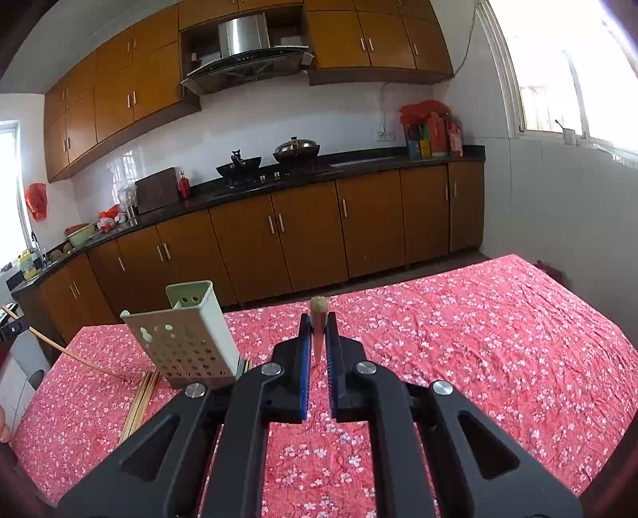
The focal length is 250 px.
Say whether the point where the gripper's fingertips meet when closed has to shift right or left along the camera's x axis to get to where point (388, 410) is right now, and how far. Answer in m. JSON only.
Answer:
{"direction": "right", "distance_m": 0.018}

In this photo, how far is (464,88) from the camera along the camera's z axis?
1.318 m

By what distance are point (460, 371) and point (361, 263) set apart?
1372 millimetres

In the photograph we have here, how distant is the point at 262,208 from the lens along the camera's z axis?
1.380 meters

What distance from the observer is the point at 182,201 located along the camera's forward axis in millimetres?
1634

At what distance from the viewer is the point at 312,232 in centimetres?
148.3

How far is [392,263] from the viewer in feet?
5.444

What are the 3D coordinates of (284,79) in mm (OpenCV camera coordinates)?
(-274, -1420, 1558)

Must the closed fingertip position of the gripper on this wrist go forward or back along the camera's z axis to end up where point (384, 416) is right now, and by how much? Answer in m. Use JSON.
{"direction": "back", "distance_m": 0.075}

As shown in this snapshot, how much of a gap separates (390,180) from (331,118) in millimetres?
788

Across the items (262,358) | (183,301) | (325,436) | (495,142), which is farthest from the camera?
(495,142)

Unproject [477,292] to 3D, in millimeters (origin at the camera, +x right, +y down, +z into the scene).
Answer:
(304, 65, 399)

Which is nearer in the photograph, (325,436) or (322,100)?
(325,436)

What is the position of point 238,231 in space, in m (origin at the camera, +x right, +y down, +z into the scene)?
(-0.476, -0.165, 1.408)

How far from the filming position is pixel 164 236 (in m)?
1.334

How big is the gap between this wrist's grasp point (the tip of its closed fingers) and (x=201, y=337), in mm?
198

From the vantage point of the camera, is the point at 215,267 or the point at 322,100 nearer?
the point at 215,267

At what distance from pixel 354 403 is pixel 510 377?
0.302 m

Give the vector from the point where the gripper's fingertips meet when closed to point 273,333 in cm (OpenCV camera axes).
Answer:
(-7.9, 9.0, 27.4)

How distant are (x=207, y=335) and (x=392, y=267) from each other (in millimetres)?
1559

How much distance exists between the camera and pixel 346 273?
5.354ft

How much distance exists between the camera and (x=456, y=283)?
44.3cm

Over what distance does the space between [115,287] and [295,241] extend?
144.6cm

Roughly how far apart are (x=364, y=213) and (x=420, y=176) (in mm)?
460

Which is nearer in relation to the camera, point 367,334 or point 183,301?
point 183,301

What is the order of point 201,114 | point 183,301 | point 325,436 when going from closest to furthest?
point 325,436, point 183,301, point 201,114

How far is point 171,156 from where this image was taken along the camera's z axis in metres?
1.642
